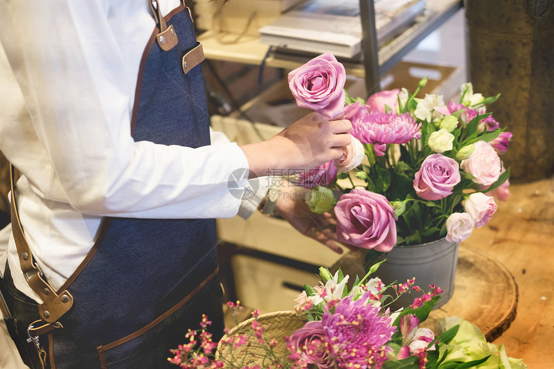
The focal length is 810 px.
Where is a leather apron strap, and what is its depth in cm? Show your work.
Pixel: (37, 275)
Edges: (9, 165), (55, 327)
Span in the image = √((55 - 9)² + (327 - 165)²) = 168 px
True span ≈ 22.3 cm
Distance from the camera = focal length · true span / span in the image = 810 · 22.3 / 168 = 107.5 cm
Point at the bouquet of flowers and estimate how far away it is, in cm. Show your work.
Pixel: (348, 333)
Edges: (171, 351), (521, 362)
Span in the image = √((521 - 171)² + (362 - 351)²) = 350 px
True span ≈ 43.0 cm
Distance from the camera = focal length · true span / span in the image = 810 · 43.0 / 350 = 99.5 cm
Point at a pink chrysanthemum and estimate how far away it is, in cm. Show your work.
Pixel: (385, 129)
Edges: (352, 130), (420, 127)
Span in the image = √((420 - 352)² + (130 - 127)²) = 68 px
True span ≈ 9.8 cm
Distance from the camera = focal length · true span / span in the image = 810 · 9.8 / 68 = 116.7 cm
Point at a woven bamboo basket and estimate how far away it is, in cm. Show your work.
Pixel: (269, 333)
Edges: (219, 359), (303, 317)
Span in the image = √((303 - 219)² + (359 - 317)²) = 94 px
True span ≈ 12.1 cm
Distance from the camera = focal length · true span / span in the image = 810 · 12.1 / 94 = 104.3 cm
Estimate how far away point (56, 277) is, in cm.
106.6
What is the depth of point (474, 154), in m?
1.151
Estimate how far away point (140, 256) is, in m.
1.095
